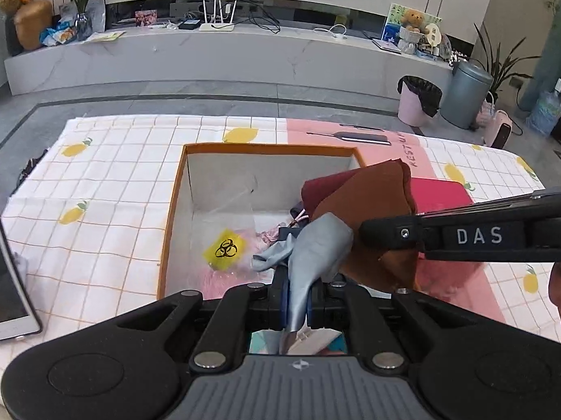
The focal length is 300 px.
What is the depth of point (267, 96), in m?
1.540
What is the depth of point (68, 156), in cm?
43.6
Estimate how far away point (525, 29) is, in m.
1.574
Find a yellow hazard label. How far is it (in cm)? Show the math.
Position in the image: (226, 249)
Endpoints: (211, 267), (241, 235)
Size in the image = sqrt((241 - 211)^2 + (267 - 235)^2) = 44 px
Actual size ≈ 5.0 cm
Distance = focal length * actual size / size in the image = 300 * 5.0 / 44 = 34.1 cm
